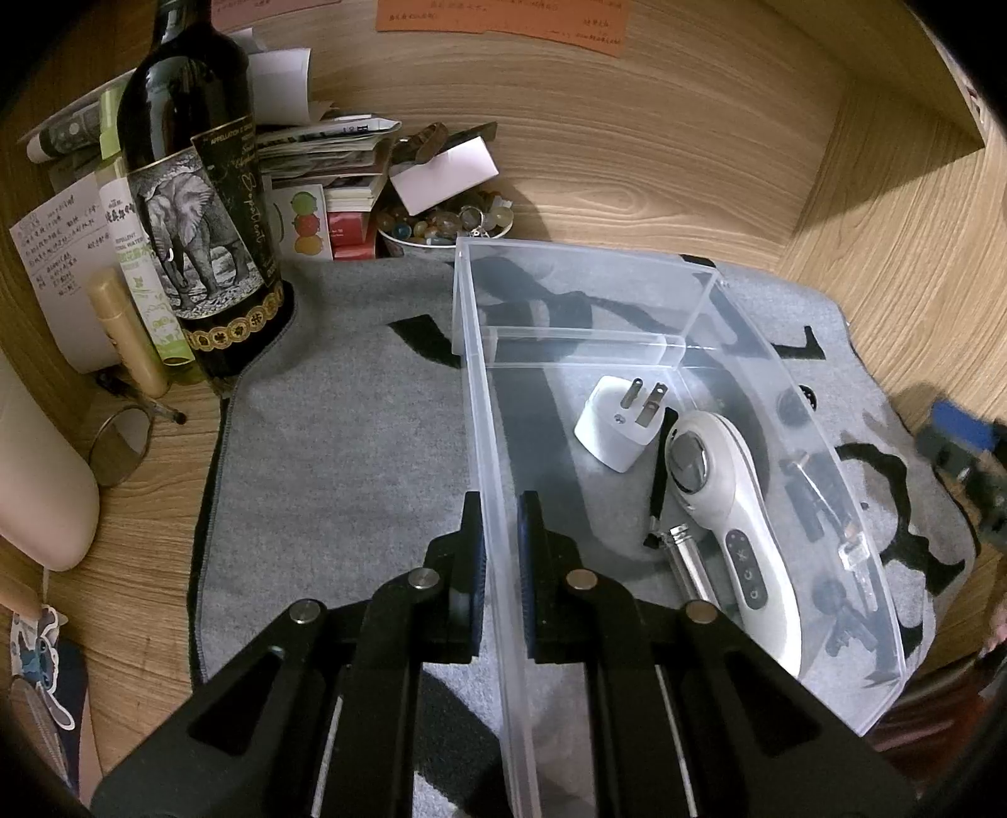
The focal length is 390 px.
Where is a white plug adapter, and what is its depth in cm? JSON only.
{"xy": [620, 418], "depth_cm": 17.8}
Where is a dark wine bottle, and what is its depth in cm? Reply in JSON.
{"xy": [236, 288], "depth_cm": 15.1}
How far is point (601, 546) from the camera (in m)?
0.169
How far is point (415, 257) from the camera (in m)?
0.248
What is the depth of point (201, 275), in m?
0.132
